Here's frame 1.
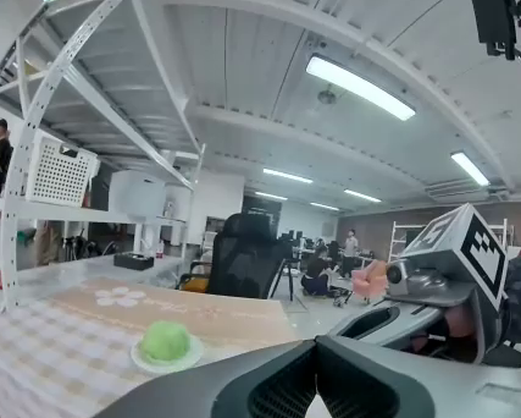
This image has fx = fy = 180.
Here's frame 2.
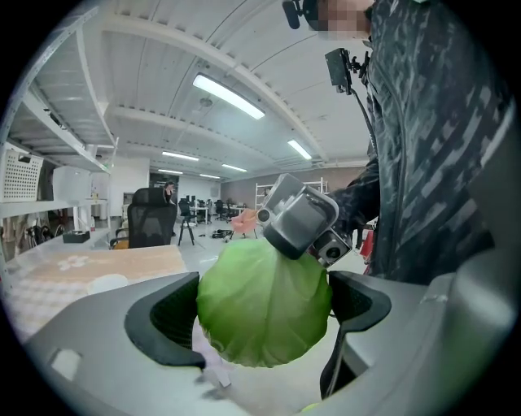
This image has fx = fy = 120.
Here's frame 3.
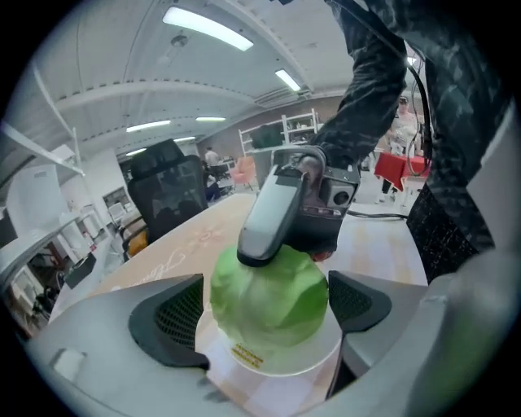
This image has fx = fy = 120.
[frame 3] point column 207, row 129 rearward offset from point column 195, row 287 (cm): 451
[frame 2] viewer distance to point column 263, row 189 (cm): 521
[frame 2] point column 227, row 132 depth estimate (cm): 288
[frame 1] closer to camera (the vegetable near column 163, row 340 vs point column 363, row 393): point column 363, row 393
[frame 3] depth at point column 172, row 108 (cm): 252
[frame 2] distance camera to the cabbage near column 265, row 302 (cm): 7
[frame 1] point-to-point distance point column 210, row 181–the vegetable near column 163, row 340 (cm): 566
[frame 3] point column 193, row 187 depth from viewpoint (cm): 71
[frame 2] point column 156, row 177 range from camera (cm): 433
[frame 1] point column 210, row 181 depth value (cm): 571
